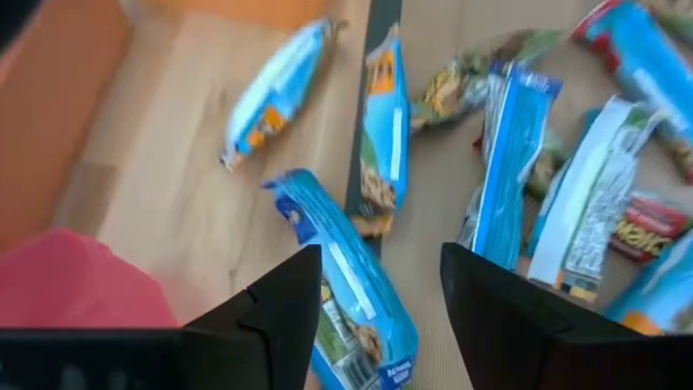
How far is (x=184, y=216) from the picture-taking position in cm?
23.4

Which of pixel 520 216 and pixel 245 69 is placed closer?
pixel 520 216

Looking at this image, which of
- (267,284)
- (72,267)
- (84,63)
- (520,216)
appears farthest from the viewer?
(84,63)

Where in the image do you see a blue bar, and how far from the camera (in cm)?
(348, 289), 18.5 cm

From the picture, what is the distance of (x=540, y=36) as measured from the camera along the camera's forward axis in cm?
24.0

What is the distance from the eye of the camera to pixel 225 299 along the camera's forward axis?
0.21 m

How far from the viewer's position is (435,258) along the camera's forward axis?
211 mm

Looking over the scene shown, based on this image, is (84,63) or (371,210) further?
(84,63)

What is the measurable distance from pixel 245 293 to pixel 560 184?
185 millimetres

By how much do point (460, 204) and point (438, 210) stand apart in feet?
0.05

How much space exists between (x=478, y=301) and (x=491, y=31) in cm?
25.0

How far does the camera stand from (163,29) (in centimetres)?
29.7

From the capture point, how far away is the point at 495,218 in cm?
18.9

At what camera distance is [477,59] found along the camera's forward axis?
24.1cm

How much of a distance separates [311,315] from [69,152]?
24.3cm

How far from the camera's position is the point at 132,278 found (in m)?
0.20

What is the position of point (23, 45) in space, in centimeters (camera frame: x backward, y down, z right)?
(-20.2, -8.2, -17.7)

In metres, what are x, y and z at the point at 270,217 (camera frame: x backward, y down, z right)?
(-0.229, 0.014, -0.047)
